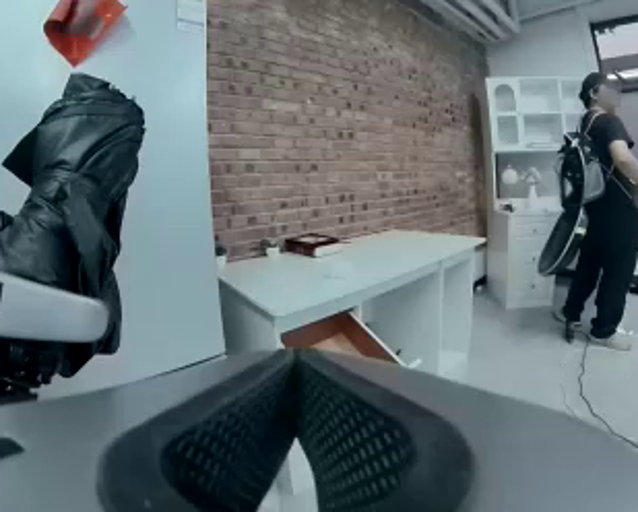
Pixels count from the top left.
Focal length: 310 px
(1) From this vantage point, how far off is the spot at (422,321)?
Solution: 1472 mm
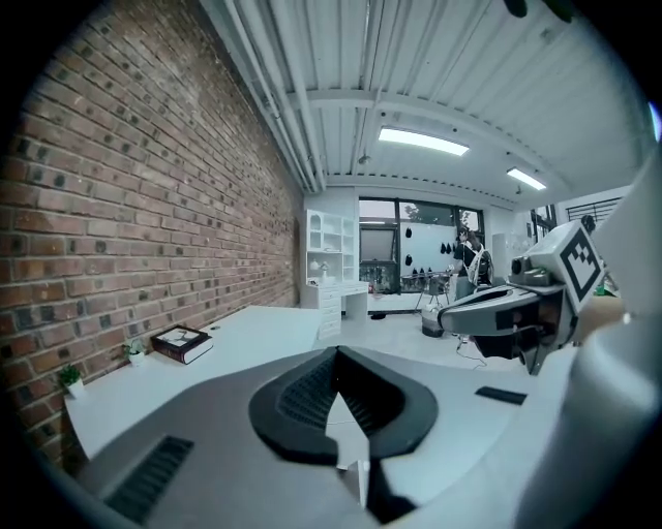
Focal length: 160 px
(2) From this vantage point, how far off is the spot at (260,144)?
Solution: 1156 mm
